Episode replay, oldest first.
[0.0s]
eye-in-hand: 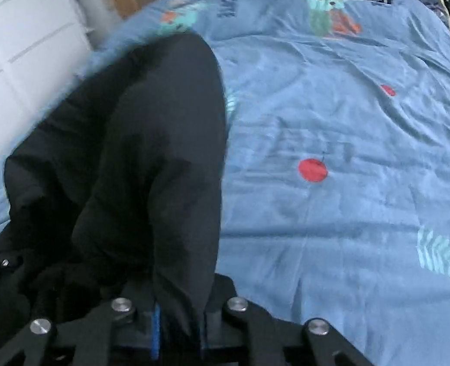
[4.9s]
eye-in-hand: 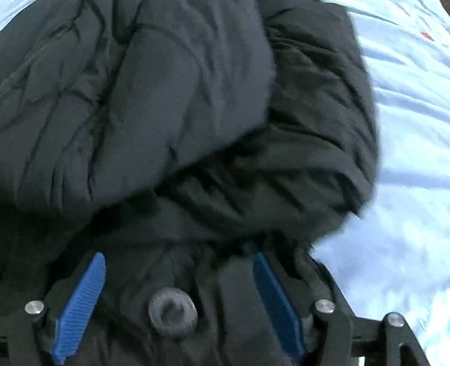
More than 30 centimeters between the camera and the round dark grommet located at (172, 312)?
no
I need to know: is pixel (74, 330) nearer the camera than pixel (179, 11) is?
yes
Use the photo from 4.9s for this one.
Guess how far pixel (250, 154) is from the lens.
16.1 centimeters
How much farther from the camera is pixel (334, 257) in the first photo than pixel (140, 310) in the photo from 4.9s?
11.7 centimeters
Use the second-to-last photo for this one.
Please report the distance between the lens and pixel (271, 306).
23.7 centimeters
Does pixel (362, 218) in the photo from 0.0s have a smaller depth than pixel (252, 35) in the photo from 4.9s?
no
